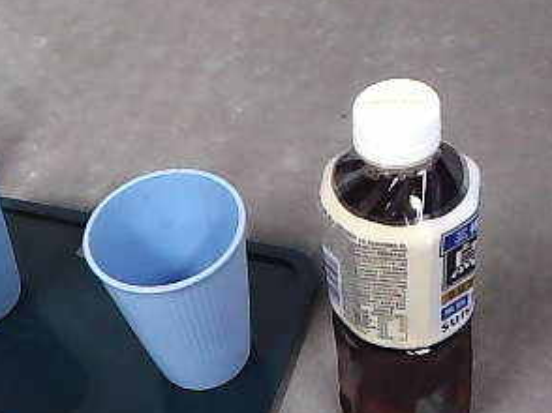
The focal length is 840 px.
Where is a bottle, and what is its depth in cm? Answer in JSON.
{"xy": [398, 196], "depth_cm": 31.2}
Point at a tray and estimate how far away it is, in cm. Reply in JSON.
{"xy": [61, 374], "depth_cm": 49.9}
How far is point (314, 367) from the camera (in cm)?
47.2
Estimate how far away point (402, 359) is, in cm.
36.7
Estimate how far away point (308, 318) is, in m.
0.493
